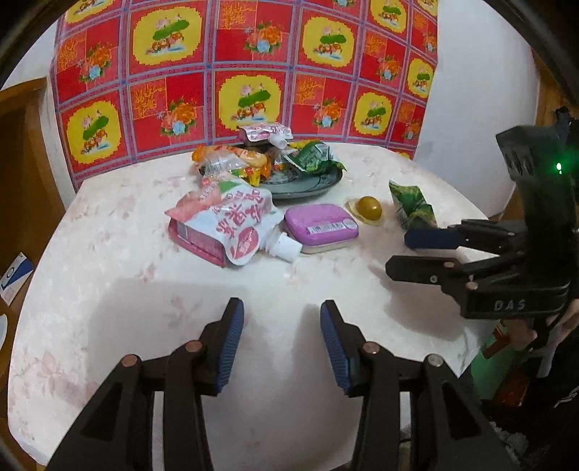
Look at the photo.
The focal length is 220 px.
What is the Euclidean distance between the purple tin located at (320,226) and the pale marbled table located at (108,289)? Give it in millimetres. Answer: About 170 millimeters
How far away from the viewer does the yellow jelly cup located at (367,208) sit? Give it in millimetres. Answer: About 208 millimeters
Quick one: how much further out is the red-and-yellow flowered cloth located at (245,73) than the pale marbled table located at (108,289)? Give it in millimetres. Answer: About 166 millimeters
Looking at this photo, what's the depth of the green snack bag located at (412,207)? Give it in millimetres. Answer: About 198 millimeters
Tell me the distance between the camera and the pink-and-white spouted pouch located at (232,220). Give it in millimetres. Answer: About 148 millimeters
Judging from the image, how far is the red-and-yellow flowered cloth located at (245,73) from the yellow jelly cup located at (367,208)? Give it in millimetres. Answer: About 311 millimeters
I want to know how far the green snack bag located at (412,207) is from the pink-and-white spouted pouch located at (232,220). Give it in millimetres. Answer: About 179 millimeters
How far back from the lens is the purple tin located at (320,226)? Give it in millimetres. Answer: About 169 millimeters
